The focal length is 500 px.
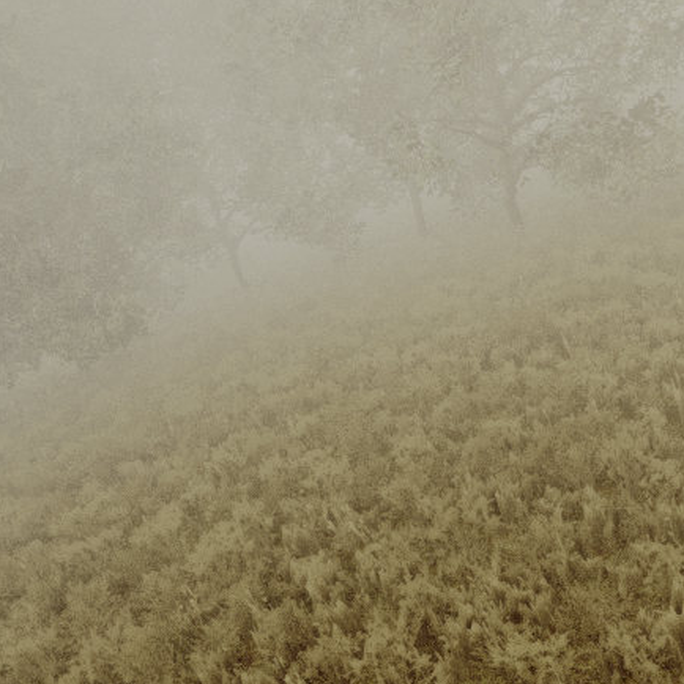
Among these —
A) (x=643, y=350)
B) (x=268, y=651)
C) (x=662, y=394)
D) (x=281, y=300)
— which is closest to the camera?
(x=268, y=651)

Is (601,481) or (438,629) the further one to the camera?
(601,481)

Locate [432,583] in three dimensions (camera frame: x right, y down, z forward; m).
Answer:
(0.79, 2.08, 4.18)

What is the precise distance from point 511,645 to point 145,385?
42.7 ft

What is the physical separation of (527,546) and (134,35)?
2120cm

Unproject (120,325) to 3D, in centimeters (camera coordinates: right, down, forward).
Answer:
(-697, -47, 1681)

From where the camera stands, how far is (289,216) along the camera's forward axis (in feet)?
66.9

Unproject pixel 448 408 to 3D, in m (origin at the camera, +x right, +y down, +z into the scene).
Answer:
(1.57, 0.99, 7.20)

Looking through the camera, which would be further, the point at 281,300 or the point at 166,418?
the point at 281,300

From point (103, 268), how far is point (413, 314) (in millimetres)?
12165

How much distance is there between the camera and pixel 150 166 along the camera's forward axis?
17.0m

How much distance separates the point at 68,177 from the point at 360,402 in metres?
13.0

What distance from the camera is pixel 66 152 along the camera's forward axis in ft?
60.0

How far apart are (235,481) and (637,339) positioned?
6.36 metres

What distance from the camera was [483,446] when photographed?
5.47 meters

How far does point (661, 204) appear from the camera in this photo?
12.2 meters

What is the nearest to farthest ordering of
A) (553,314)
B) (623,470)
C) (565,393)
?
1. (623,470)
2. (565,393)
3. (553,314)

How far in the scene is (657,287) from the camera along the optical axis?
26.0 ft

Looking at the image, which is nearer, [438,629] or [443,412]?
[438,629]

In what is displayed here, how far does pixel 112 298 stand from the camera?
58.7ft

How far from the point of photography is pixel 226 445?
8329 millimetres

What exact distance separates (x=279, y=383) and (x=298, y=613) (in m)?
6.22

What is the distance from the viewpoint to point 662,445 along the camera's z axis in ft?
15.6
